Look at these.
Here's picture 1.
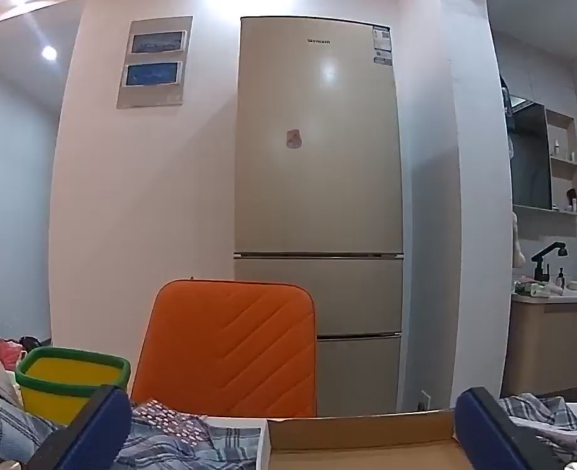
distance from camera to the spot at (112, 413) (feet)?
The spot at (112, 413) sits about 0.3 ft away.
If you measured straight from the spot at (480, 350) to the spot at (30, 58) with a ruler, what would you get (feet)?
roughly 11.0 ft
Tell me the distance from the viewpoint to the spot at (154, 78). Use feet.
Somewhere near 5.4 ft.
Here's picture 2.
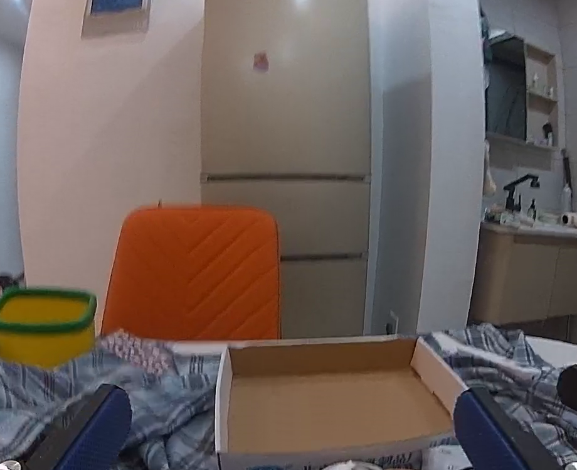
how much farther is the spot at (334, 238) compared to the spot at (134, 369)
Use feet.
2.6 ft behind.
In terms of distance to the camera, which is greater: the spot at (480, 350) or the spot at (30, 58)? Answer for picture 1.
The spot at (30, 58) lies farther out.
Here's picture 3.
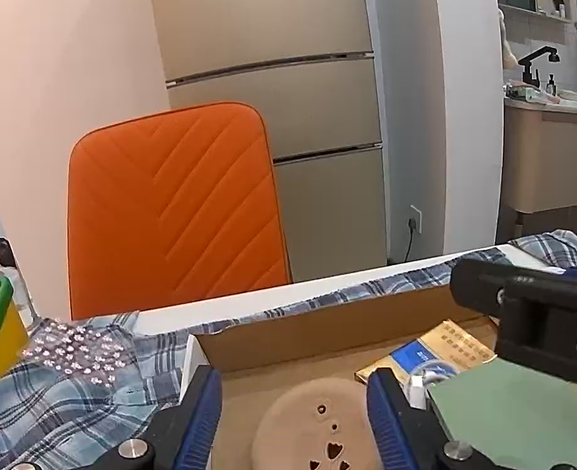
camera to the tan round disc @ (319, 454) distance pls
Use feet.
Approximately 0.6 ft.
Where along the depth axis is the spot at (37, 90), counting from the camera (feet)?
Close to 3.9 ft.
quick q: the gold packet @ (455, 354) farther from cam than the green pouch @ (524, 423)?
yes
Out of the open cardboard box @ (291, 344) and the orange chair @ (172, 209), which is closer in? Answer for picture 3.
The open cardboard box, by the look of it.
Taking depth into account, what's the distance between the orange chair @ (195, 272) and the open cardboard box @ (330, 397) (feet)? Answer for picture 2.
Around 1.4 ft, point to point.
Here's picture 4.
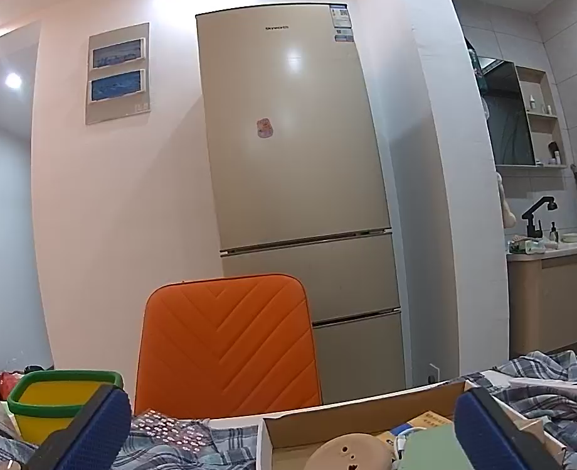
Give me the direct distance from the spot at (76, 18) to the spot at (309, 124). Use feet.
That's roughly 5.0 ft.
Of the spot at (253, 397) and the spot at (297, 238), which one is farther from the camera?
The spot at (297, 238) sits farther back.
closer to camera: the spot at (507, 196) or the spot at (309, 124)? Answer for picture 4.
Looks like the spot at (309, 124).
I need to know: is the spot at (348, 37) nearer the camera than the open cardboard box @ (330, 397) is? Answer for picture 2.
no
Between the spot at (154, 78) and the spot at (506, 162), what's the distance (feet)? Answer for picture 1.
I'd say 5.2 ft.
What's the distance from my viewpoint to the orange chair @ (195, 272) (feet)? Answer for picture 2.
It's 2.4 ft away.
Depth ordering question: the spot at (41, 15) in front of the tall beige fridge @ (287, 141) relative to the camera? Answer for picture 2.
no
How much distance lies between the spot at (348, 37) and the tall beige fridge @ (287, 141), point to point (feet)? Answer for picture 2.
Straight line: 1.3 ft.
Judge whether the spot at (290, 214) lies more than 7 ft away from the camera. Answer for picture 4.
no
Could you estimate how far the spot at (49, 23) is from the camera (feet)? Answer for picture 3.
Around 3.6 ft.
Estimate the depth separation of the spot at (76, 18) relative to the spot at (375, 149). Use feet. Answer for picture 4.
Estimated 1.4 ft.
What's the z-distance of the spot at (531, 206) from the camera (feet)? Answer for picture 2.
5.9 ft from the camera.
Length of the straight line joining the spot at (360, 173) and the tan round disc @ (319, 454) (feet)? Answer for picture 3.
It's about 3.0 ft.
